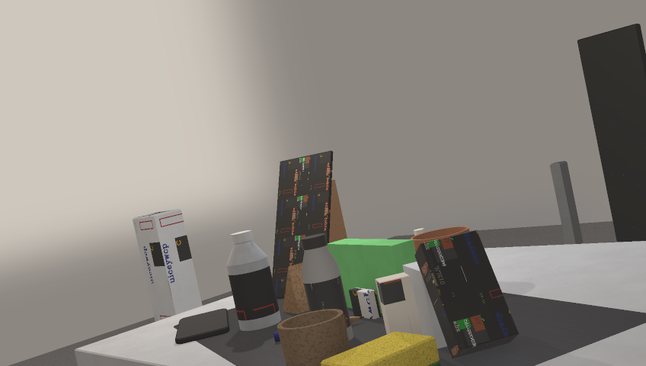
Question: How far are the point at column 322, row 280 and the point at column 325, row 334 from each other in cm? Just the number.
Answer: 14.2

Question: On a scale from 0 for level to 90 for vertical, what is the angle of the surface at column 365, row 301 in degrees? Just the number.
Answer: 89

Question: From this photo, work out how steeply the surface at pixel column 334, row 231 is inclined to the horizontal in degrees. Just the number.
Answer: 90

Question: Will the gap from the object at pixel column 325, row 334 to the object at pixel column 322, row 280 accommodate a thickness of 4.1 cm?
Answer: Yes

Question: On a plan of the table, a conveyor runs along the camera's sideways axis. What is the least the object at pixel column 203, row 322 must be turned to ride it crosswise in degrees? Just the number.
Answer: 8

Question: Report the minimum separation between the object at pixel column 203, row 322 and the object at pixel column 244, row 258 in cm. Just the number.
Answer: 1.5

